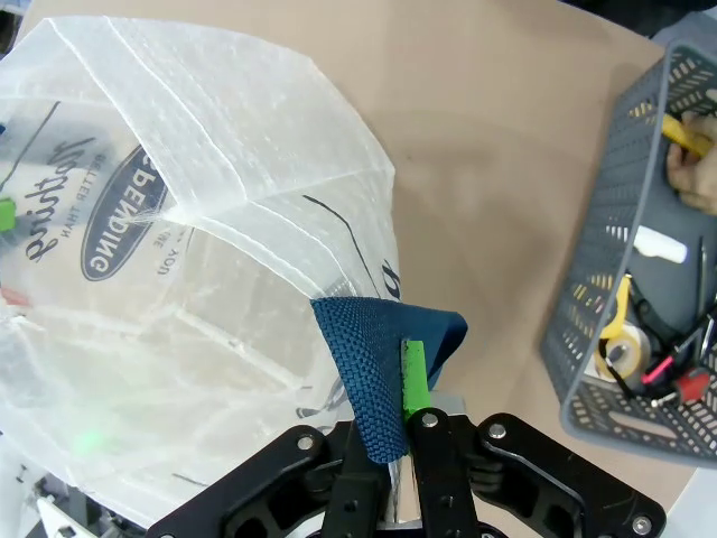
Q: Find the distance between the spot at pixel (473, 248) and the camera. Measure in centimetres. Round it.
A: 34
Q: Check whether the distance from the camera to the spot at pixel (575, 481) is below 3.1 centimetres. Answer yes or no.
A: no
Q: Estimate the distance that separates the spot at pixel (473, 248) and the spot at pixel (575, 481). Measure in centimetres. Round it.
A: 28
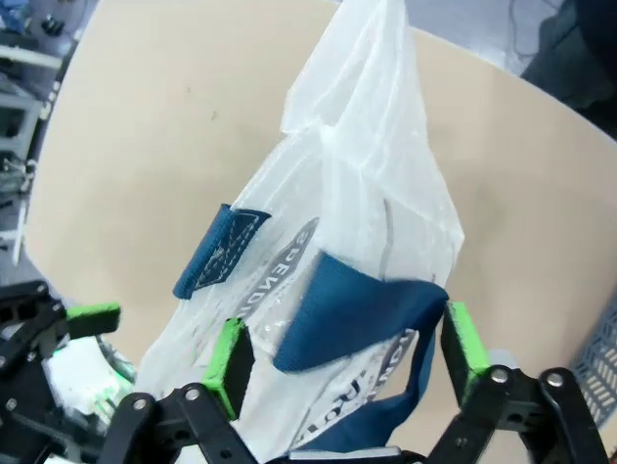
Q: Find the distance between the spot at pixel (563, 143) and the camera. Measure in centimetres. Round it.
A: 29
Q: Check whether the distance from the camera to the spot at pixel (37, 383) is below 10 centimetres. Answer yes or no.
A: no
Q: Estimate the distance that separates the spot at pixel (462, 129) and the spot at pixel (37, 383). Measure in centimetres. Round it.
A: 40
